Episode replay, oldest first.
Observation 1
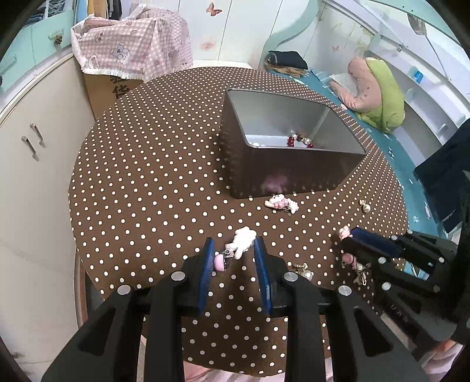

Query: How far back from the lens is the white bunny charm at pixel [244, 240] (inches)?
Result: 4.9 inches
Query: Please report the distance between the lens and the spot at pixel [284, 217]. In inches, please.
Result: 7.1 inches
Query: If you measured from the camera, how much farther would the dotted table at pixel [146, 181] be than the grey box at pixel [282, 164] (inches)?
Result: 1.0 inches
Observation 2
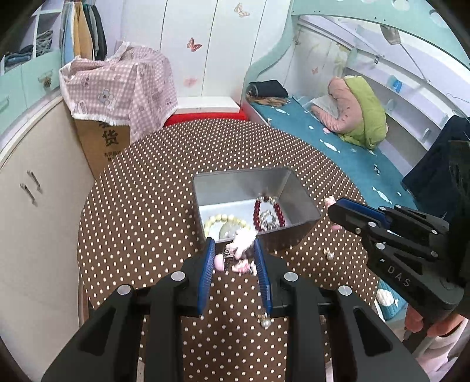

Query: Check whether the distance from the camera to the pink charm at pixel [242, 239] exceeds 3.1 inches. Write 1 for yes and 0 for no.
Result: 1
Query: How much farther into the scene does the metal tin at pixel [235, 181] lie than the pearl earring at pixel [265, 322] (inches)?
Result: 3.2 inches
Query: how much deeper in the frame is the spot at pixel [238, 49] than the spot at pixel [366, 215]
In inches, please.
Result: 42.3 inches
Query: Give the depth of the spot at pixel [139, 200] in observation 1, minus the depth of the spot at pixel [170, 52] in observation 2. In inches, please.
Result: -36.1 inches
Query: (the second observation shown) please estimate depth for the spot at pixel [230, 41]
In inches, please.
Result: 44.7 inches
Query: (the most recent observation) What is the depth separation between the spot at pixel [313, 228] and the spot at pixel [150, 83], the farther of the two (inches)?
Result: 19.8 inches
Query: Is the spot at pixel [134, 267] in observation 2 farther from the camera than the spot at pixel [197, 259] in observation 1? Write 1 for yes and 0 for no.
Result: 1
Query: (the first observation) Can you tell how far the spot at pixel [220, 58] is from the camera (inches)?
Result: 50.2 inches
